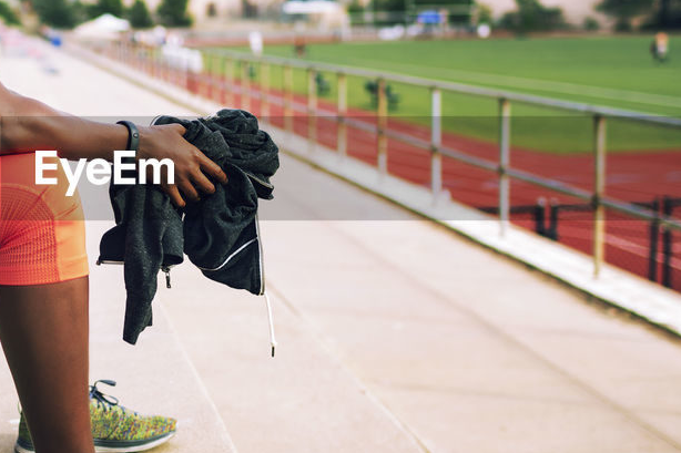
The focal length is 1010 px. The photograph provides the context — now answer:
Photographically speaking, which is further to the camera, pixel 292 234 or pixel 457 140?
pixel 457 140

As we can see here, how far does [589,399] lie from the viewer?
145 inches

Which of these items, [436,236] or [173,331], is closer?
[173,331]

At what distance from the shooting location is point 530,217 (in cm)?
1234

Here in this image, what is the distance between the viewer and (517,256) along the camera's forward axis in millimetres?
5755

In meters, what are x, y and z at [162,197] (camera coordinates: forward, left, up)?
(1.60, 0.29, 0.05)

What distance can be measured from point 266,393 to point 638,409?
1.32 m

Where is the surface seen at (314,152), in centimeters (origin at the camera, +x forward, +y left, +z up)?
(993, 26, 73)

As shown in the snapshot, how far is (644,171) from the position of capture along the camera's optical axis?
16.7 m

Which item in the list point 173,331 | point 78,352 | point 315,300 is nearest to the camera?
point 78,352

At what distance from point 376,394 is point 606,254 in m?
8.30

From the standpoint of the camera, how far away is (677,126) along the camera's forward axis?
16.1ft

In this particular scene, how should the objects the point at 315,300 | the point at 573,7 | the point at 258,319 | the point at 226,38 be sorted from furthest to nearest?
the point at 573,7, the point at 226,38, the point at 315,300, the point at 258,319

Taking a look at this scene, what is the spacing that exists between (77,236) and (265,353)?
7.01 feet

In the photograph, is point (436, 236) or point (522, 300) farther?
point (436, 236)

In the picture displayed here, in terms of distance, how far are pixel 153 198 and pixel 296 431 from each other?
1.52 metres

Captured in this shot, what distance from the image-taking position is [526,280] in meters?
5.40

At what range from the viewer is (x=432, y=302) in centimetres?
482

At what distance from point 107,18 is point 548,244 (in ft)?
148

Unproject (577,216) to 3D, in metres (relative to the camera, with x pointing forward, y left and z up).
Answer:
(11.89, -2.66, 0.13)

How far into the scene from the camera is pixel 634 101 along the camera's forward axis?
24.8 meters

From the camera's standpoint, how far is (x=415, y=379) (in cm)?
378

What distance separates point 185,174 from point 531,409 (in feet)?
7.41
